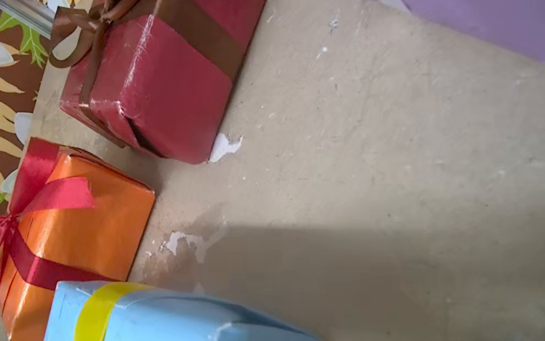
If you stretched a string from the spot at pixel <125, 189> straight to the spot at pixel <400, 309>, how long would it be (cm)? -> Around 20.1 cm, point to point.
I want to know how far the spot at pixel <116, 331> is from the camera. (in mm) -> 136 mm from the camera.
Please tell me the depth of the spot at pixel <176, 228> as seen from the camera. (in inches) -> That's 10.5 in.
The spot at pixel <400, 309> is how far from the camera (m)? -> Its depth is about 0.161 m.
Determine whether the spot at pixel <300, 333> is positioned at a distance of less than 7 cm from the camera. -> No.
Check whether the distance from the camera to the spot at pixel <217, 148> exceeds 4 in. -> Yes.
